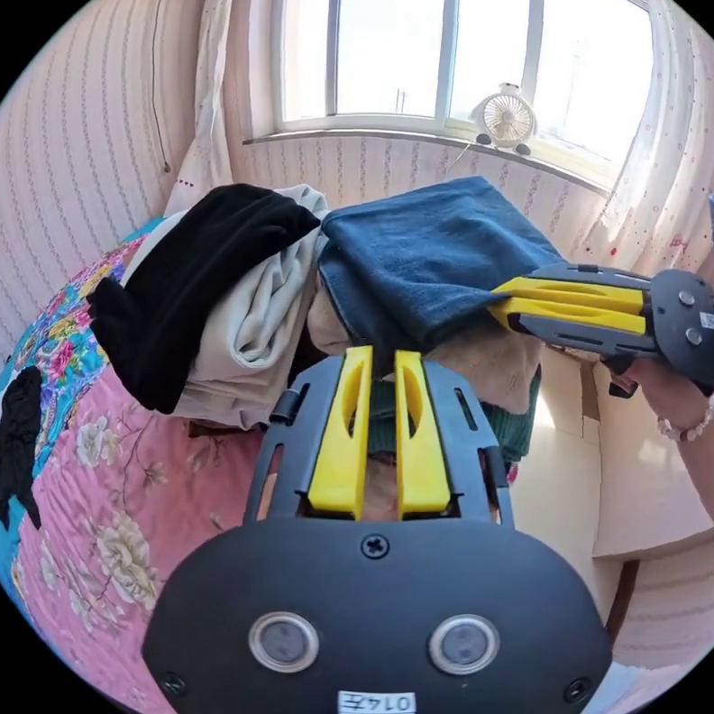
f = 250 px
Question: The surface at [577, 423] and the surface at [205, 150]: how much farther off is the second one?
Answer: by 22.0 cm

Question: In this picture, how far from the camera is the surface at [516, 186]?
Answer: 93.2 cm or so.

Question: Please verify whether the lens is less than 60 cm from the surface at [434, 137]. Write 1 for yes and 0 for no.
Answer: 0

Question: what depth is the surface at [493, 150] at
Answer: 86.0 cm.

